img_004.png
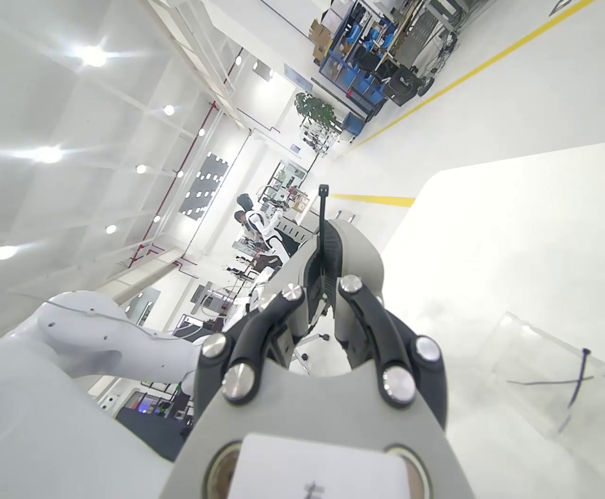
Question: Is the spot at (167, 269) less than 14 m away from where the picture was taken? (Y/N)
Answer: Y

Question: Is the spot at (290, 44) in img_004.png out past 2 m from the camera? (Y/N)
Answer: Y

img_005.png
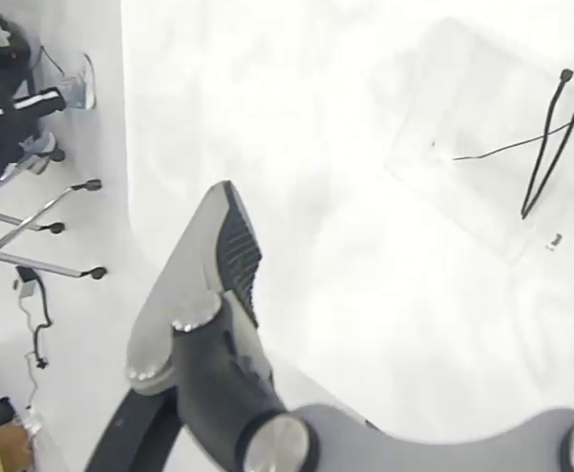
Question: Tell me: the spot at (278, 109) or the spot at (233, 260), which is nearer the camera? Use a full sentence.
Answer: When the spot at (278, 109) and the spot at (233, 260) are compared by distance to the camera, the closer is the spot at (233, 260).

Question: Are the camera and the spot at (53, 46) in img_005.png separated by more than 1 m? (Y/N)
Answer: Y

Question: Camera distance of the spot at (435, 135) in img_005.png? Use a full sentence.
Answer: The spot at (435, 135) in img_005.png lies at roughly 0.25 m from the camera.

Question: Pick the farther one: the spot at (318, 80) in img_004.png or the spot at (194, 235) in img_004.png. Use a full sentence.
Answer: Of the spot at (318, 80) in img_004.png and the spot at (194, 235) in img_004.png, the one farther from the camera is the spot at (194, 235) in img_004.png.

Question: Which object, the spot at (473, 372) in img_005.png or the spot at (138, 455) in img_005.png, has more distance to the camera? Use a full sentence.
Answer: Comparing the spot at (138, 455) in img_005.png and the spot at (473, 372) in img_005.png, the more distant object is the spot at (473, 372) in img_005.png.

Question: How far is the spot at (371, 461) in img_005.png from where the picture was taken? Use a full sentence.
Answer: The image puts the spot at (371, 461) in img_005.png at a depth of 0.07 m.

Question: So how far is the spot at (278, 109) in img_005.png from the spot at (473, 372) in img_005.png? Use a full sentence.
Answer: The spot at (473, 372) in img_005.png lies at a distance from the spot at (278, 109) in img_005.png of about 0.24 m.

